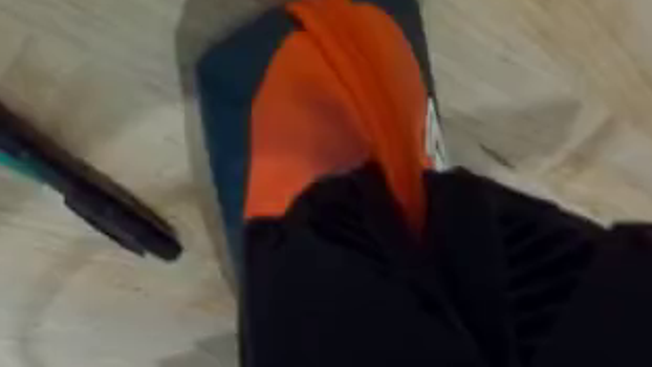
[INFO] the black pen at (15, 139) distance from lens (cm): 23
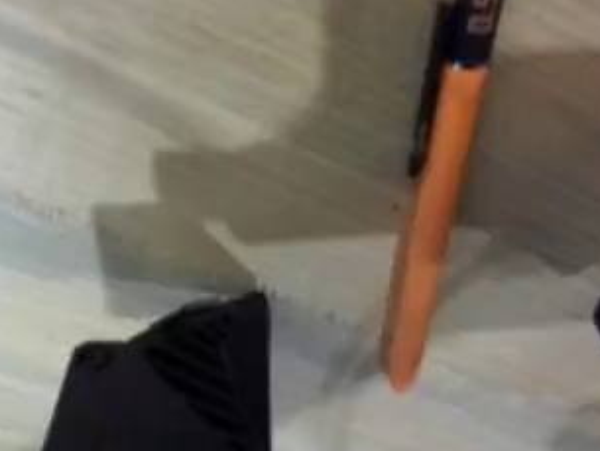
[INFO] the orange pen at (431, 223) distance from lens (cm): 19
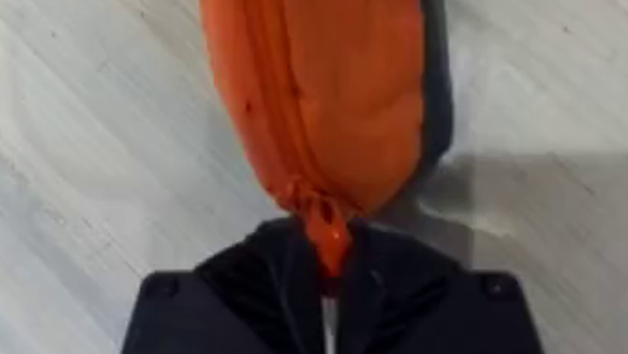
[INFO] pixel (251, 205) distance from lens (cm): 29
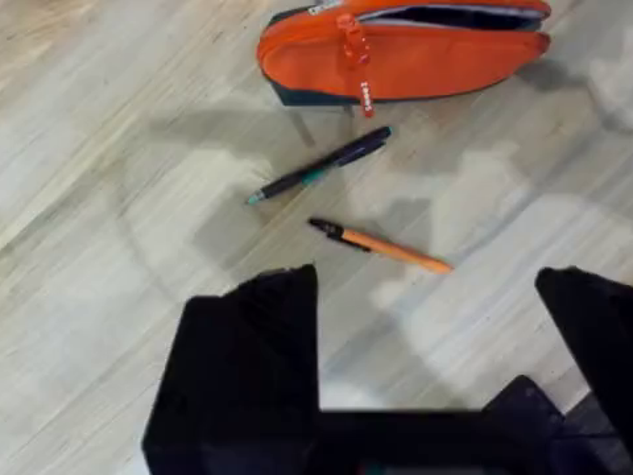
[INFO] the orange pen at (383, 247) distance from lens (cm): 44
